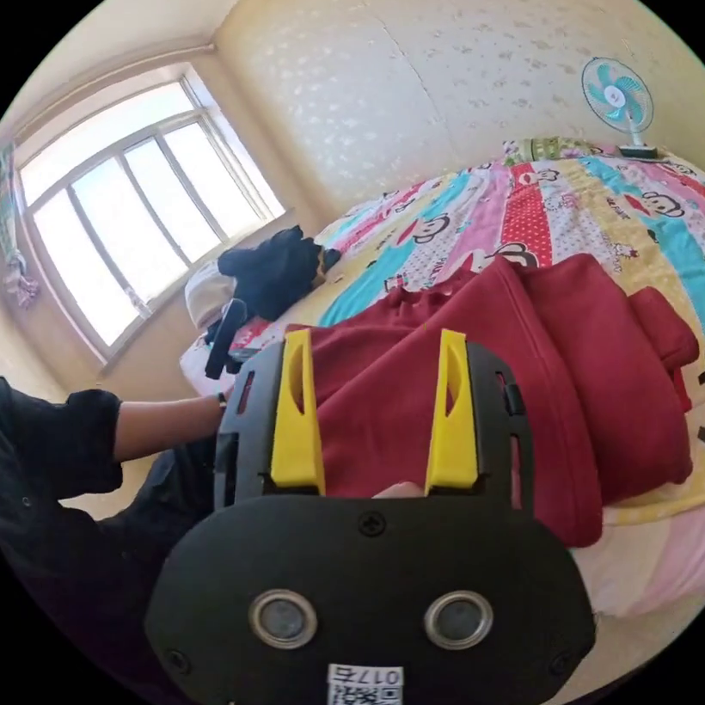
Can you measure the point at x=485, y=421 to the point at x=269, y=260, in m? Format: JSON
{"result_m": 0.787}
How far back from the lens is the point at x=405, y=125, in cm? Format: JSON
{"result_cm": 113.6}
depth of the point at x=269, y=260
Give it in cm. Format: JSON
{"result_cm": 71.9}
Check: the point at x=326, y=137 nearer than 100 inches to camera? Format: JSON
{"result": true}
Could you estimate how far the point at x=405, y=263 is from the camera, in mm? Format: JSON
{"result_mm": 580}
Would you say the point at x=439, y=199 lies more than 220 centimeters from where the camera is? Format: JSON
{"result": false}
